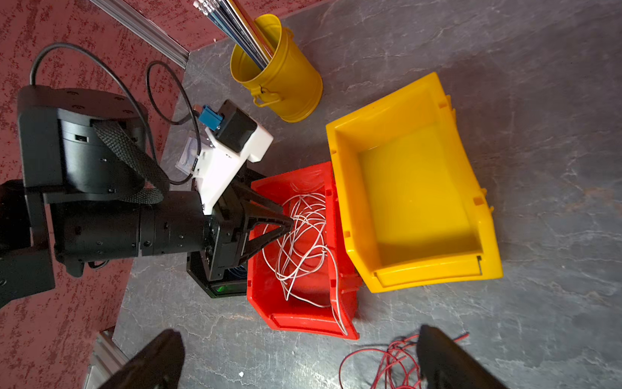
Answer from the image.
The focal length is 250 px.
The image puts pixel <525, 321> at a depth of 0.242 metres.
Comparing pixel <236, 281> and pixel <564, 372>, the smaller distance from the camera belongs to pixel <564, 372>.
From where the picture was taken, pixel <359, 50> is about 0.400 metres away.
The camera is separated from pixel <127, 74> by 0.619 metres.
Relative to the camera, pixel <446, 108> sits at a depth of 0.241 metres.
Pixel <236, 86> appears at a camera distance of 0.539 metres.
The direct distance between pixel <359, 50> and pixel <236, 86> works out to 0.273 metres.
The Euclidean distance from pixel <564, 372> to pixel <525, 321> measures 0.039 metres.
